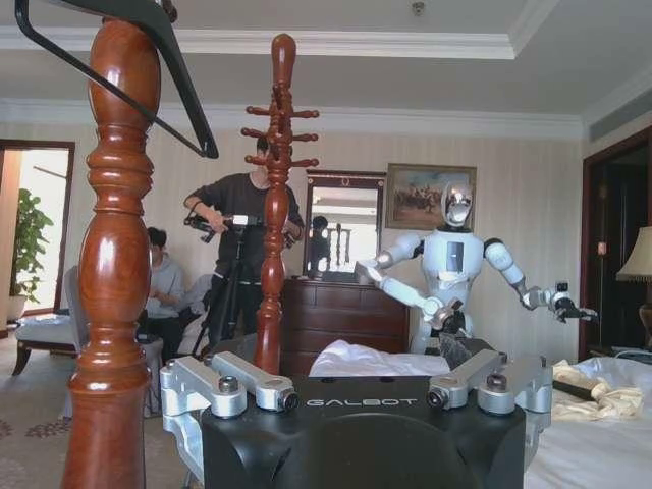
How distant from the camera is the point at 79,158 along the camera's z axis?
4016 mm

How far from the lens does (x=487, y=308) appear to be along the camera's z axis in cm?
366.4

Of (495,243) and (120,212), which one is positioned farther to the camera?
(495,243)

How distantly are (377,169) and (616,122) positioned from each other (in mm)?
1961

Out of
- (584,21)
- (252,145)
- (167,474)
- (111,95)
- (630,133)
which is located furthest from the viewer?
(252,145)

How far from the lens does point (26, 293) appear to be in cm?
431.5

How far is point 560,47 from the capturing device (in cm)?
263.2

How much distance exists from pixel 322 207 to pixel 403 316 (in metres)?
1.255

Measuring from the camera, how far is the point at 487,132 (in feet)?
12.294

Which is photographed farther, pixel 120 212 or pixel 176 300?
pixel 176 300

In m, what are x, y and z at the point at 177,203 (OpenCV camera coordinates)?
(-1.466, -0.456, 3.887)

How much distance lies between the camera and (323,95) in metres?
3.540

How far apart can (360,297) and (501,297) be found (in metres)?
1.378

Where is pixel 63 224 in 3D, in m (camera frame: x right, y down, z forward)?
(-2.646, -0.255, 3.968)

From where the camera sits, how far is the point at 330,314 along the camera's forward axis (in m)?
3.294

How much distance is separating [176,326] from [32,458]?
1.263 metres

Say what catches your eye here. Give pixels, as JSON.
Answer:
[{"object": "black clothes hanger", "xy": [180, 71]}]

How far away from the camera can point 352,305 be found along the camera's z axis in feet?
10.767
